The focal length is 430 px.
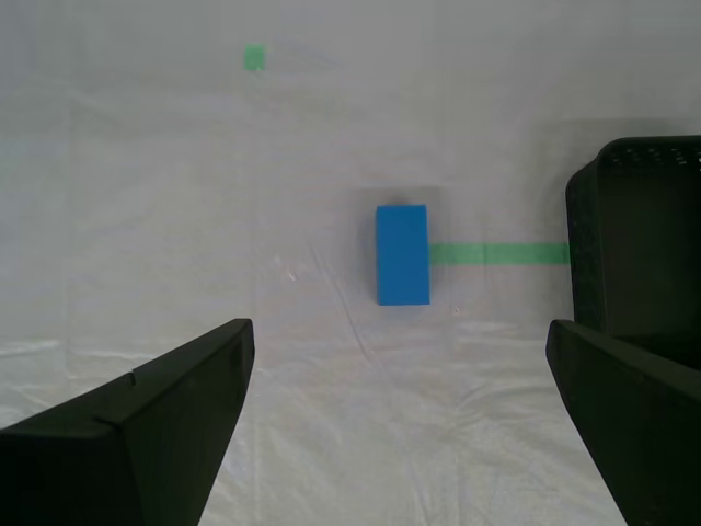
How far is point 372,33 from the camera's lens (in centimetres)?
39.1

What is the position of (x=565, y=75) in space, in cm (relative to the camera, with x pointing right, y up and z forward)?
(18.8, 17.3, 38.6)

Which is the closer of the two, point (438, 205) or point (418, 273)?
point (418, 273)

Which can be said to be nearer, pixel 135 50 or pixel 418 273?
pixel 418 273

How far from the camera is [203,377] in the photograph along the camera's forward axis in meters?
0.08

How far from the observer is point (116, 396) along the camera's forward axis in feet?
0.21

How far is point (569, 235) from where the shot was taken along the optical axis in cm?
37.6

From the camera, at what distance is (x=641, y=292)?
14.72 inches

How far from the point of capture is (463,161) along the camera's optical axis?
1.250 feet

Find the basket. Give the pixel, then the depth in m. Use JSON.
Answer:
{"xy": [640, 242], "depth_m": 0.378}

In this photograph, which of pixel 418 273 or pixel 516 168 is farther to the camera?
pixel 516 168

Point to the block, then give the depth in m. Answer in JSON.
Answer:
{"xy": [401, 253], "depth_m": 0.339}

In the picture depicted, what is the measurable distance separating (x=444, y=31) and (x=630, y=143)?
0.617 ft

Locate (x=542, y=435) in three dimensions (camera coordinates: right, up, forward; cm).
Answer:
(15.7, -14.5, 36.4)

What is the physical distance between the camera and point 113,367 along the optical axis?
0.37 meters

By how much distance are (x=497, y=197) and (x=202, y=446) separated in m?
0.35

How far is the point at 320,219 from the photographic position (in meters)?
0.38

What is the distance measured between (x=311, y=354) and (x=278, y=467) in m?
0.10

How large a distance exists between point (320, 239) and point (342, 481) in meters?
0.21
